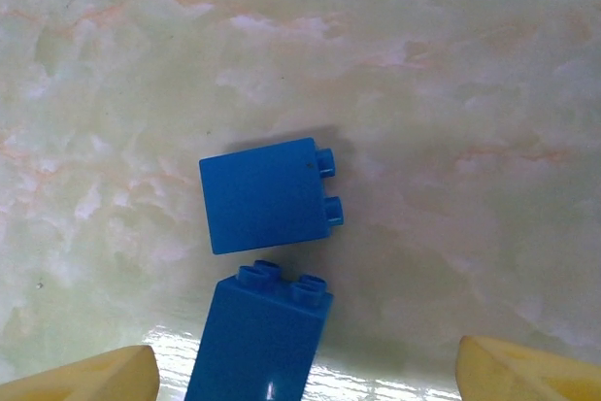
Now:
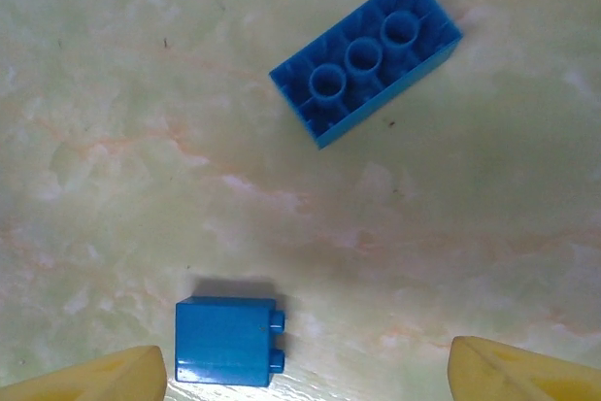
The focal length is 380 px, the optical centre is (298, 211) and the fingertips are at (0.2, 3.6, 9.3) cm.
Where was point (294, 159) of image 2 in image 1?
out of view
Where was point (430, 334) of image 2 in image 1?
[518, 146]
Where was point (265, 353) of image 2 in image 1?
[319, 195]
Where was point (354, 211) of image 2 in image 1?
[395, 19]
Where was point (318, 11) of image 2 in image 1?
out of view
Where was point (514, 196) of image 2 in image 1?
out of view
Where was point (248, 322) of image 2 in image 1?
[290, 160]
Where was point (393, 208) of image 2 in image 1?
[443, 4]
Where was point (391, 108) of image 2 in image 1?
out of view
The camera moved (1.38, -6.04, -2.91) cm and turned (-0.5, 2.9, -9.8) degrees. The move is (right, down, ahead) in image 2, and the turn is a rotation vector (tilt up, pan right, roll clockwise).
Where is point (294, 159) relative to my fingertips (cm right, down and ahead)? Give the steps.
Same point in image 1: out of view, so can't triangulate
Depth ≈ 16.2 cm
Right of the camera = (x − centre x) × depth / focal length = (294 − 298) × 16.2 / 380 = -0.2 cm
Down from the camera = (y − centre y) × depth / focal length = (159 − 211) × 16.2 / 380 = -2.2 cm
Offset = (right, down, depth) − fingertips = (-0.2, -2.2, 16.2) − (0.2, 3.6, 9.3) = (-0.4, -5.8, 6.9) cm
Is that point where the fingertips would close? no
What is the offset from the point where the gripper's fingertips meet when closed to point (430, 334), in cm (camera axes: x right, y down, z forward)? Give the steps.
Same point in image 1: (518, 146)
Lens distortion: small
Corrected for the turn = (518, 146) rotated by (0.5, -2.9, 9.8) degrees = (501, 180)
Parallax in y = 180 − 334 = -154 px
Pixels from centre = 180 − 211 = -31 px
Depth = (focal length × move down − pixels from centre × move ahead) / parallax = (380 × (-6.04) − (-31) × (-2.91)) / (-154) = (-2295.2 − 90.21) / (-154) = -2385.41 / (-154) = 15.5 cm
Right of the camera = (x − centre x) × depth / focal length = (430 − 298) × 15.5 / 380 = 5.4 cm
Down from the camera = (y − centre y) × depth / focal length = (334 − 211) × 15.5 / 380 = 5.0 cm
Offset = (right, down, depth) − fingertips = (5.4, 5.0, 15.5) − (0.2, 3.6, 9.3) = (5.2, 1.4, 6.2) cm
Is that point where the fingertips would close? no
